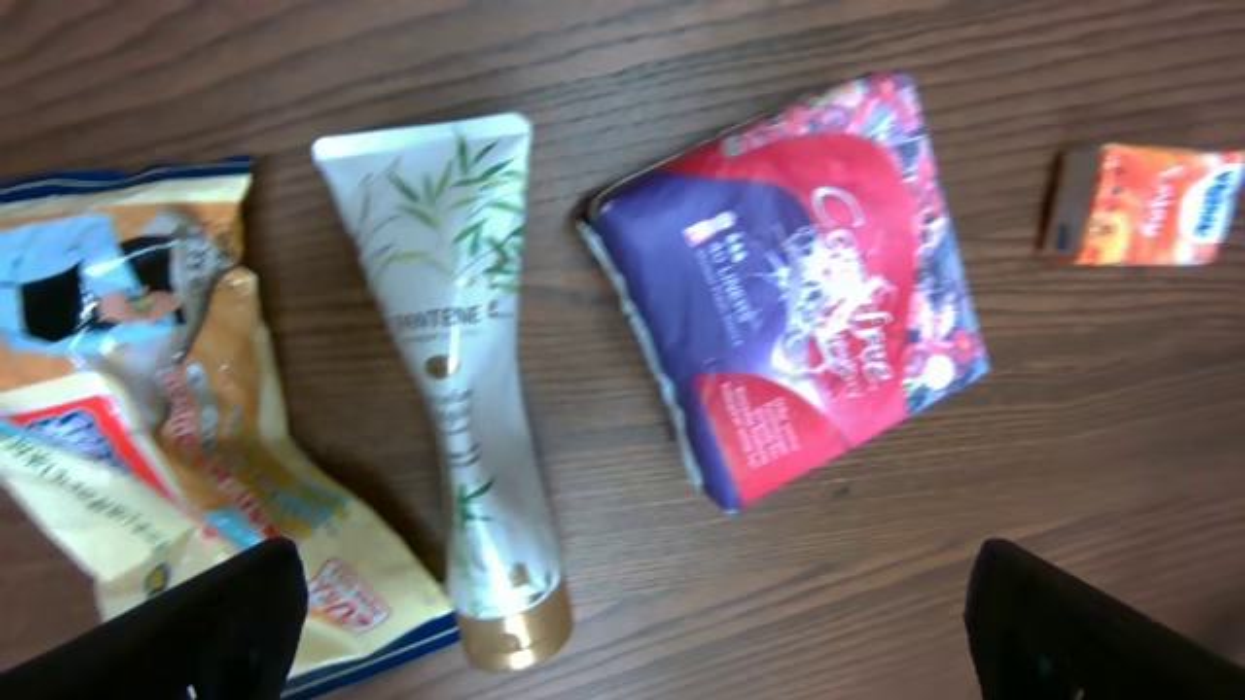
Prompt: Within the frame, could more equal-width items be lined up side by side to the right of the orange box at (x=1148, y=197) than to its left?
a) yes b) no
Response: b

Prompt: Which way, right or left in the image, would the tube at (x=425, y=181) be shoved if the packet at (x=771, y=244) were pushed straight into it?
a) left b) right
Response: a

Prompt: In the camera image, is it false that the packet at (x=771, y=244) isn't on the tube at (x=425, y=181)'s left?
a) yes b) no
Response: b

